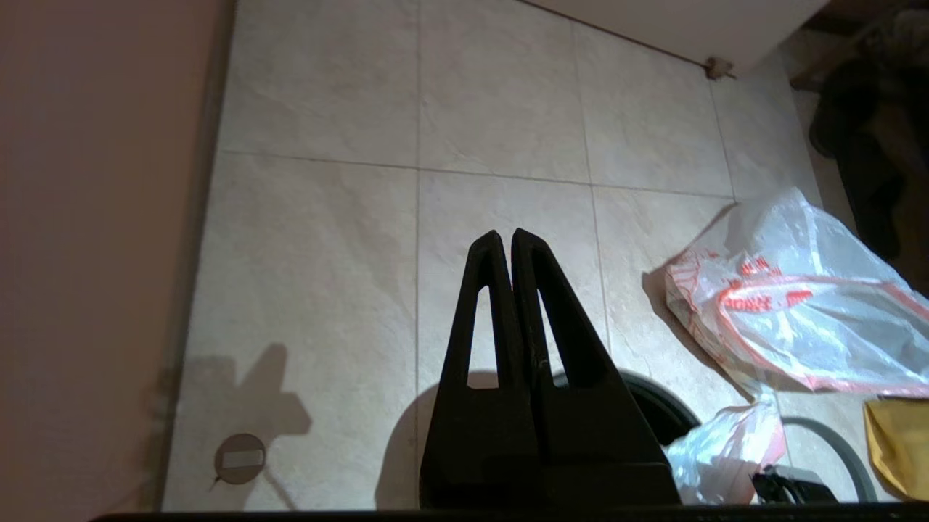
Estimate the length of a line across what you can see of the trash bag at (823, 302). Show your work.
True size ≈ 27.0 cm
Endpoints: (746, 389), (870, 251)
Size in pixels = √((870 − 746)² + (389 − 251)²) = 186 px
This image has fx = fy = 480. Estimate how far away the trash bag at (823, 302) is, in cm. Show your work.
Distance from the camera = focal length × true size ÷ size in pixels = 480 × 27.0 ÷ 186 = 69.7 cm
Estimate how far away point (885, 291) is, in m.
0.651
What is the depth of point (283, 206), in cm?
71.2
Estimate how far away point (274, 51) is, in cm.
79.5
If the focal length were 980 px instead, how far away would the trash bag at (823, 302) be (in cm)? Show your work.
Distance from the camera = focal length × true size ÷ size in pixels = 980 × 27.0 ÷ 186 = 142.3 cm
